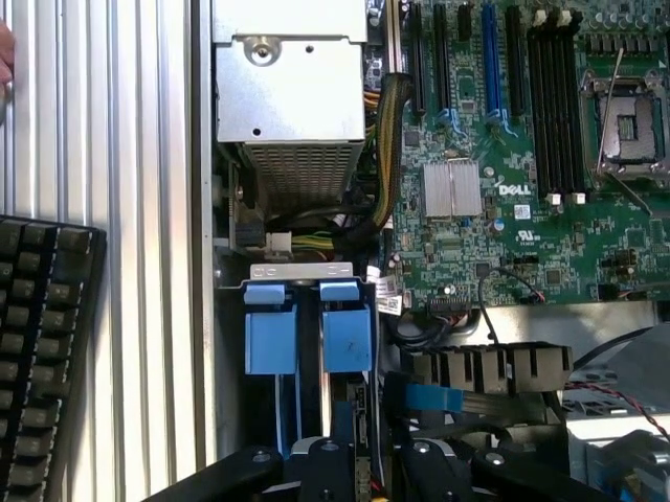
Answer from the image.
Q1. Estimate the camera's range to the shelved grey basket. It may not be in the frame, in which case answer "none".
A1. none

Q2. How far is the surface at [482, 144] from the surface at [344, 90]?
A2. The actual distance between the surface at [482, 144] and the surface at [344, 90] is close to 19.1 centimetres.

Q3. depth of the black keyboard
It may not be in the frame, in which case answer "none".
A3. Relative to the camera, the black keyboard sits at a depth of 28.1 centimetres.

